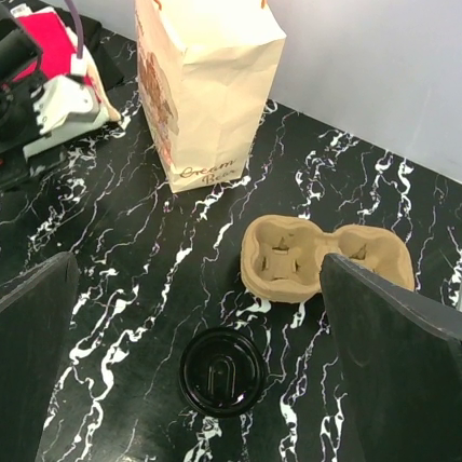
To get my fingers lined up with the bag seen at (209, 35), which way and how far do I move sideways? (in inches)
right by 0.4 inches
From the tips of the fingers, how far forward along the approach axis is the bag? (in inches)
roughly 12.7 inches
